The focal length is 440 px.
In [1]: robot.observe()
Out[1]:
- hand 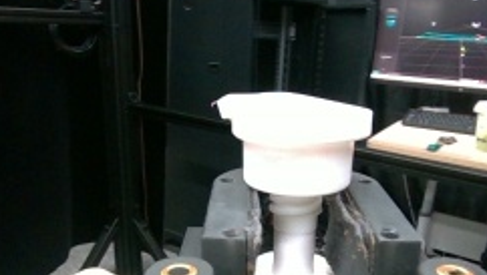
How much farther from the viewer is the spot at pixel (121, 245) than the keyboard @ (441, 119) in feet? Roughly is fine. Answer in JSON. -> {"result_ft": 1}
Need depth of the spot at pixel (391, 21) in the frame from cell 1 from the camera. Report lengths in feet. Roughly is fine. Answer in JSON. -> {"result_ft": 5}
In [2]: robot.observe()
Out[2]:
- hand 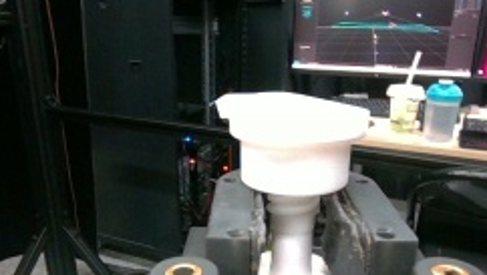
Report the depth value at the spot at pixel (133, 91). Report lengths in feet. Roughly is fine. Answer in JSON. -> {"result_ft": 6}
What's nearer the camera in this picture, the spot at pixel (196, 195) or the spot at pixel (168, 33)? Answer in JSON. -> {"result": "spot at pixel (168, 33)"}
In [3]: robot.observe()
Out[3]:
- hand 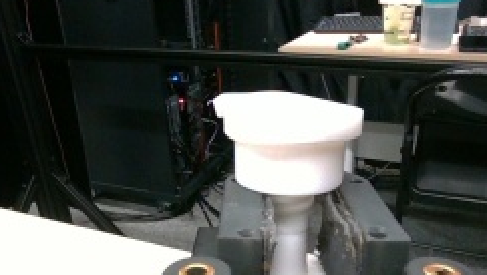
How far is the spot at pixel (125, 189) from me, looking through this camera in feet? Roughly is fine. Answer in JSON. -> {"result_ft": 6}
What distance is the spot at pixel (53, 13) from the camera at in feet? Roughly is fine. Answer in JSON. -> {"result_ft": 5}
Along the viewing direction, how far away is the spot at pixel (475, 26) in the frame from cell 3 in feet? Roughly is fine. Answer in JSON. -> {"result_ft": 4}
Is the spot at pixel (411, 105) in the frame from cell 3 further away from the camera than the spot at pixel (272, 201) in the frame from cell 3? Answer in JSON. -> {"result": true}
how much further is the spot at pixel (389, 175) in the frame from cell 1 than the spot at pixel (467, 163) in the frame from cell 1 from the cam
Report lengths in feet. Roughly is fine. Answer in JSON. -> {"result_ft": 3}
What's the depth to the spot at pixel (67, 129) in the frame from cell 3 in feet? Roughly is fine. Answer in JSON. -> {"result_ft": 5}
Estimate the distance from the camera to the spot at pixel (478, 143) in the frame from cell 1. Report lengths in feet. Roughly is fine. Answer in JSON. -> {"result_ft": 4}
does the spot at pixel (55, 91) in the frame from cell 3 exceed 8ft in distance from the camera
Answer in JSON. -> {"result": false}
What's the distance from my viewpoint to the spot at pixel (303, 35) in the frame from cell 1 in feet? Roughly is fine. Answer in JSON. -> {"result_ft": 7}
